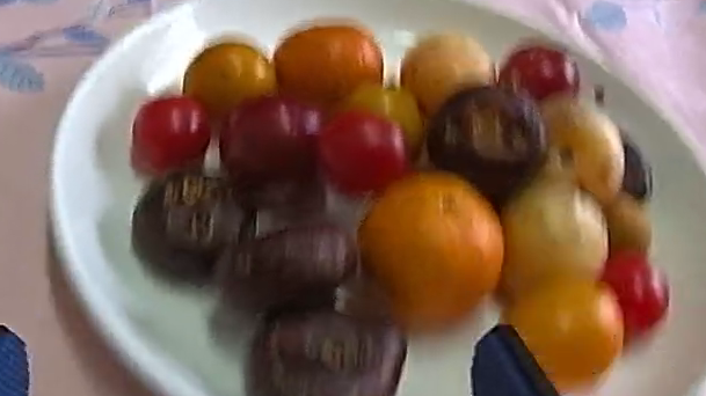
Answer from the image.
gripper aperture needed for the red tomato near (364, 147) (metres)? 0.028 meters or so.
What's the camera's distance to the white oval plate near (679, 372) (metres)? 0.191 meters from the camera.
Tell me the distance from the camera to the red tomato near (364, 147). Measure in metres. Estimated at 0.223 meters.
